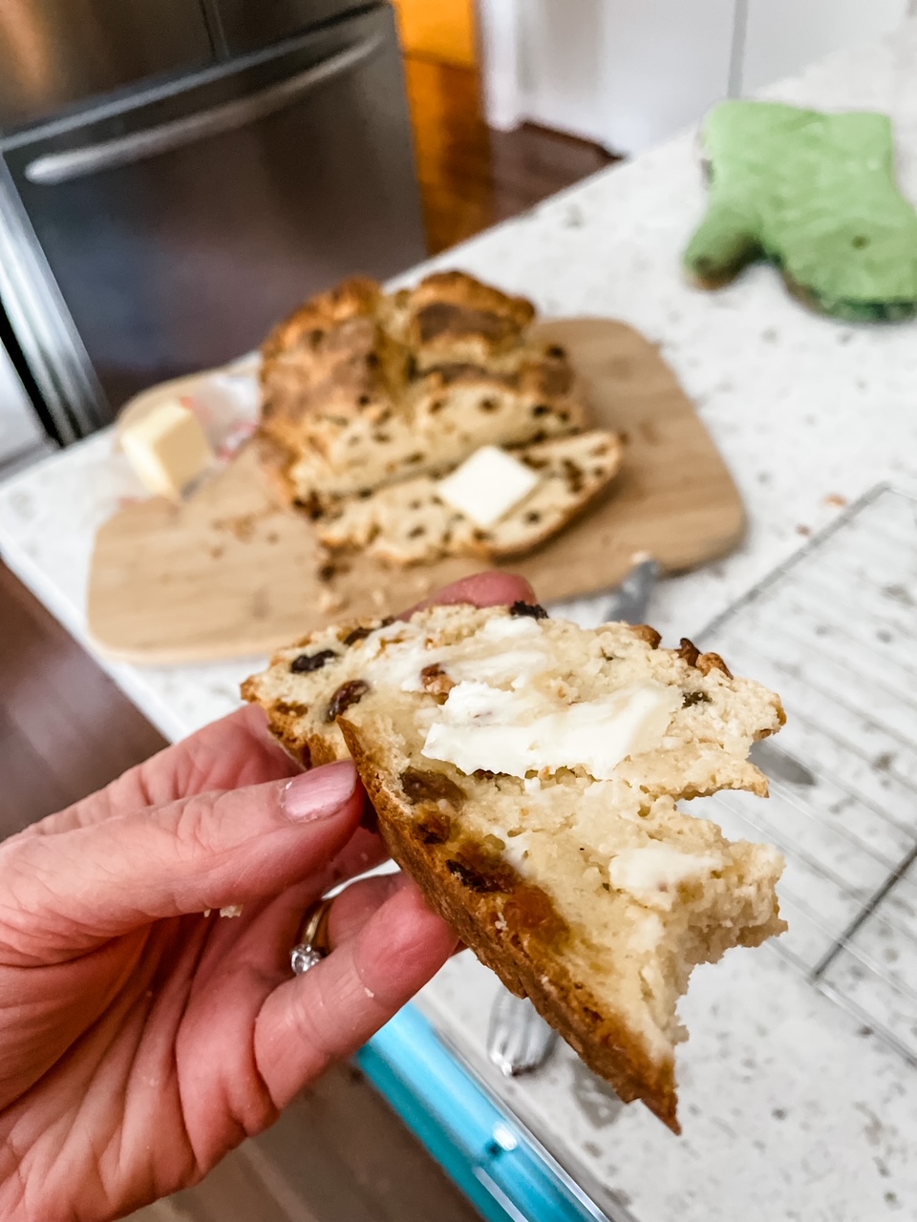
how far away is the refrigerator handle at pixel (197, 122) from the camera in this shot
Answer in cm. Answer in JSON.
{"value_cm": 194.1}
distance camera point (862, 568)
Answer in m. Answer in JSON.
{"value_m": 1.072}
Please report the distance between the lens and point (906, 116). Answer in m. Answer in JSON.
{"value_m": 1.695}
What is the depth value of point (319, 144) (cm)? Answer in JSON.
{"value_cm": 217.1}
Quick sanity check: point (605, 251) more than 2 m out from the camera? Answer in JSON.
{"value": false}
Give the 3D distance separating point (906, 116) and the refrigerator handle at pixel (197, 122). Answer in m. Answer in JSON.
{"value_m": 1.043}
